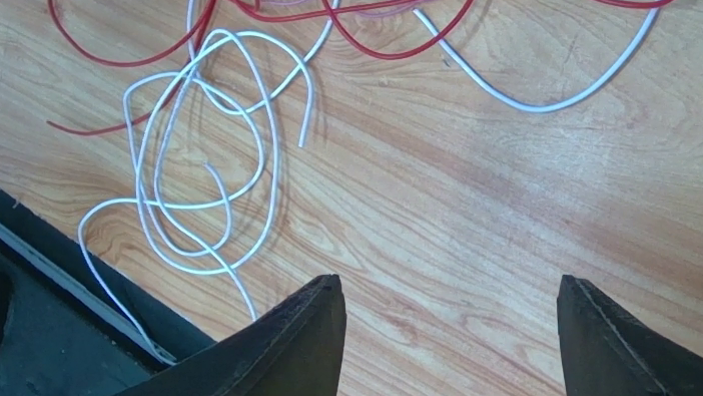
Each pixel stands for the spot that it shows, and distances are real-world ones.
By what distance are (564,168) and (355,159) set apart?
87 mm

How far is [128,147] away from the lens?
0.34 m

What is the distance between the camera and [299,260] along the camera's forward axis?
0.932 ft

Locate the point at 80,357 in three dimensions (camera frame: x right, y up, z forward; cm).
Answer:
(-15.0, -9.0, 38.7)

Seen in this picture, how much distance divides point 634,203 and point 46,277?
0.35m

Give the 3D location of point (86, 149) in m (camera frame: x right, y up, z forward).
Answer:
(-0.138, 0.025, 0.366)

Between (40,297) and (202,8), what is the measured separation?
208mm

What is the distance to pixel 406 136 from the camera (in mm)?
246

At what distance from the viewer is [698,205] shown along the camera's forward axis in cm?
18.5

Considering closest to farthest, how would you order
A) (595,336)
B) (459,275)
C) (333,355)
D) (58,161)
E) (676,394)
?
(676,394) → (595,336) → (333,355) → (459,275) → (58,161)

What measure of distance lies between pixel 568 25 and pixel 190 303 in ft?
0.73

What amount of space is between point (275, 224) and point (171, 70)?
0.09 meters

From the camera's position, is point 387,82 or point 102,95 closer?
point 387,82

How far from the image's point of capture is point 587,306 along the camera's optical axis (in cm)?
11.3

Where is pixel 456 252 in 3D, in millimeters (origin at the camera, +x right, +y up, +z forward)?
(39, -20, 238)

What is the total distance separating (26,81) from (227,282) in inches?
7.07

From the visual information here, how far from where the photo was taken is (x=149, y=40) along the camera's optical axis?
328 millimetres

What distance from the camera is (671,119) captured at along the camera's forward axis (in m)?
0.19

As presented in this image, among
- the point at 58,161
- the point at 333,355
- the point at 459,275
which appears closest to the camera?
the point at 333,355

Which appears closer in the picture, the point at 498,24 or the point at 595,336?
the point at 595,336

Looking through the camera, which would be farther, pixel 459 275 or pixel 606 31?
pixel 459 275

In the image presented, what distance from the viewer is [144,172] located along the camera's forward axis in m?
0.34

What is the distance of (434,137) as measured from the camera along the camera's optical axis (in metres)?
0.24
